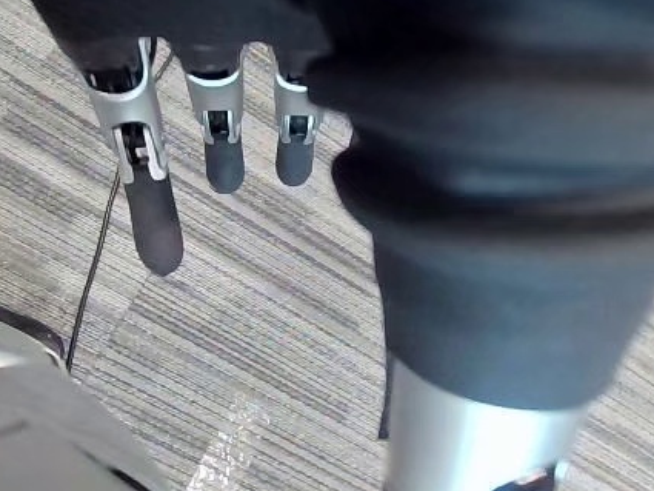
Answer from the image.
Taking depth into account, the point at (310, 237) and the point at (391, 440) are 22 in apart.
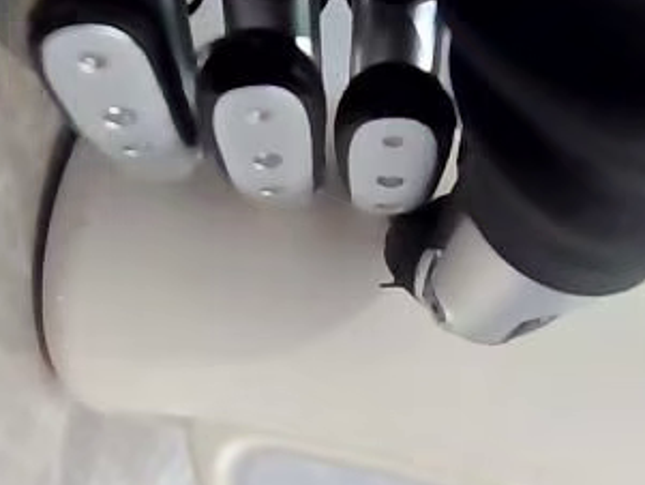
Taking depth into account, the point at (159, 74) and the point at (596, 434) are 5 in apart.
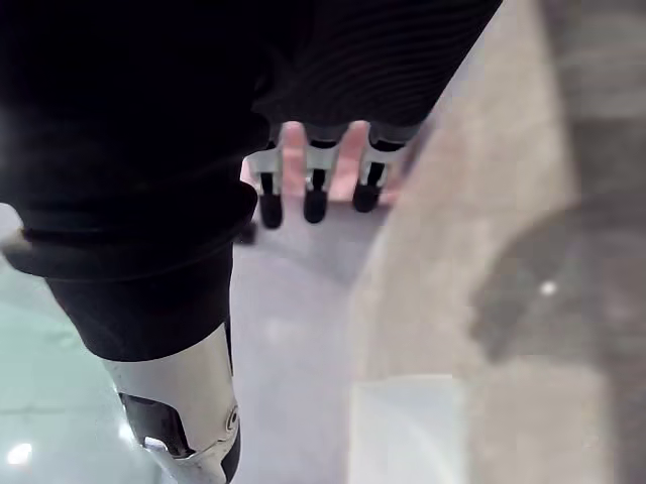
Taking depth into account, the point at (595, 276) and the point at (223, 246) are 7 in apart.
